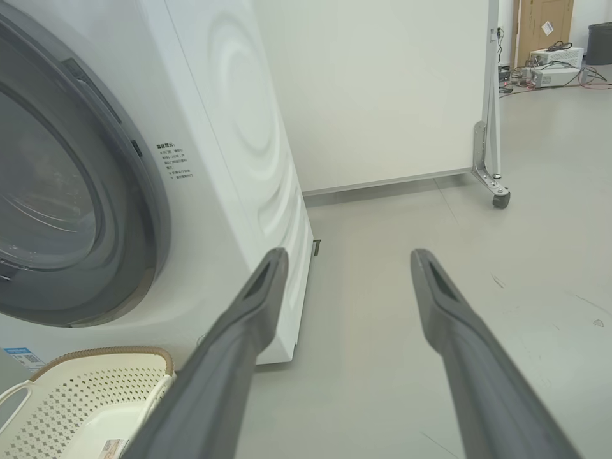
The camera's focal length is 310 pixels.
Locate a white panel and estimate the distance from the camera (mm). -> (375, 95), 990 millimeters
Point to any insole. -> I can't find the insole in this picture.
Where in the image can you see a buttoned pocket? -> I don't see any buttoned pocket in this image.
